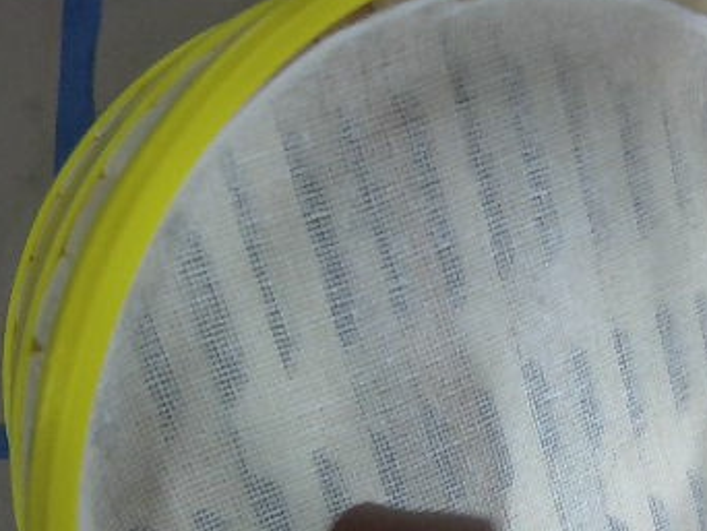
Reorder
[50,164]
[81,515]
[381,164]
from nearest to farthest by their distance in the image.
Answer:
1. [81,515]
2. [381,164]
3. [50,164]

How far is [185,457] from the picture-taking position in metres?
0.204

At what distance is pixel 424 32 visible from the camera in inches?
7.99

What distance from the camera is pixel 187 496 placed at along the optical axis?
0.205 m

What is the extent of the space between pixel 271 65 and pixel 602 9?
8.7 cm

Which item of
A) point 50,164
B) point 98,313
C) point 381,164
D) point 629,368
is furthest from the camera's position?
point 50,164

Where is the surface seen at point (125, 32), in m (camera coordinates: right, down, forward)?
(-0.063, -0.065, 0.273)

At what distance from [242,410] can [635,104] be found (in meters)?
0.119

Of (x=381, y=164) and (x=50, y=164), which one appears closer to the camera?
(x=381, y=164)

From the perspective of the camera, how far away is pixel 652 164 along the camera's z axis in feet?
0.779

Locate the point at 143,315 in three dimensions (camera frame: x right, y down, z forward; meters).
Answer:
(-0.042, 0.010, 0.195)

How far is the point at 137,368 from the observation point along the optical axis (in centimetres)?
19.6

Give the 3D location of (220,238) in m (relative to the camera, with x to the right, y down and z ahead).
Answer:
(-0.027, -0.005, 0.200)

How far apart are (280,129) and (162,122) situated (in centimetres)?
3.5

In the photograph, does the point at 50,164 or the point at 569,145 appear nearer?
the point at 569,145

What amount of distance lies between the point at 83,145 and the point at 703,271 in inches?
6.58

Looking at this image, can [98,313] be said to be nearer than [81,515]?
Yes

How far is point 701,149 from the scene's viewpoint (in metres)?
0.239

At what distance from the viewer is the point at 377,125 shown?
0.208 meters

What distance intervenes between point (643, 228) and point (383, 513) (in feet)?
0.330

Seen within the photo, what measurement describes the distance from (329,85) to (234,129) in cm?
2.2

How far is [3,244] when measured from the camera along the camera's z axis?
26.7cm

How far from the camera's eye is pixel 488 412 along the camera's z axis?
0.757 feet
